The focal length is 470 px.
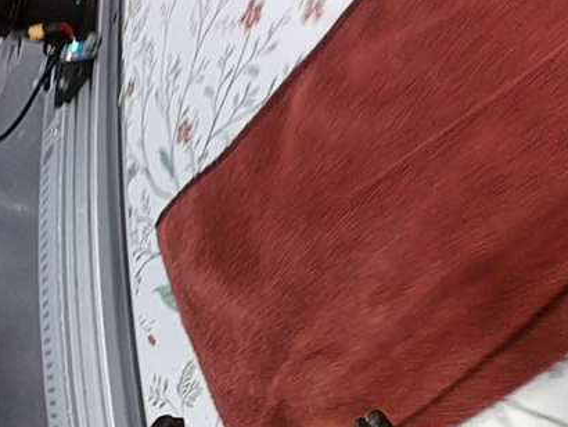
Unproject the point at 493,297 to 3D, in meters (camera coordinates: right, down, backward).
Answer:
(0.063, 0.026, -0.132)

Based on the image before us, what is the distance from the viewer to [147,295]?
0.266 meters

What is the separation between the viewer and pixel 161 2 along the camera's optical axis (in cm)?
31.9

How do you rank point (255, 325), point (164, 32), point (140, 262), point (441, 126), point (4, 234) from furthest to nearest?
1. point (4, 234)
2. point (164, 32)
3. point (140, 262)
4. point (255, 325)
5. point (441, 126)

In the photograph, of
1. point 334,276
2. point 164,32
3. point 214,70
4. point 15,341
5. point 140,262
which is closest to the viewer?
point 334,276

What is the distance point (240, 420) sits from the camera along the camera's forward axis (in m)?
0.190

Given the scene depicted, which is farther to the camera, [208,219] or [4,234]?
[4,234]

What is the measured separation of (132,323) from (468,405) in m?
0.208

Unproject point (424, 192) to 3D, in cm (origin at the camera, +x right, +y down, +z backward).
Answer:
(4.7, -0.7, -15.3)

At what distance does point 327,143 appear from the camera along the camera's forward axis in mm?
185

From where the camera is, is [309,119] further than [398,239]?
Yes

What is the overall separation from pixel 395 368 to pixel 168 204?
15.7cm

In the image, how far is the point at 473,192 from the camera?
14.1 cm

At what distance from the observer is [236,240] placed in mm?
212

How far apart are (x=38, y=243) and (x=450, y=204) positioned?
0.400 metres

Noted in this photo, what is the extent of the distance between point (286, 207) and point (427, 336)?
0.080 meters

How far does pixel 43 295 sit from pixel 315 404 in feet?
1.031

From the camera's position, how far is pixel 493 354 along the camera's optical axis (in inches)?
5.06

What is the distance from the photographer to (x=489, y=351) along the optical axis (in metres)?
0.129

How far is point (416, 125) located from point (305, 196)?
0.176 feet

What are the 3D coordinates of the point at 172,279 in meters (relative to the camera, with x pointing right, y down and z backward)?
(-0.058, 0.034, -0.239)

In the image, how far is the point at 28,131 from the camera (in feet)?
1.657

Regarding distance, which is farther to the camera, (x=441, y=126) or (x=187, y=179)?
(x=187, y=179)
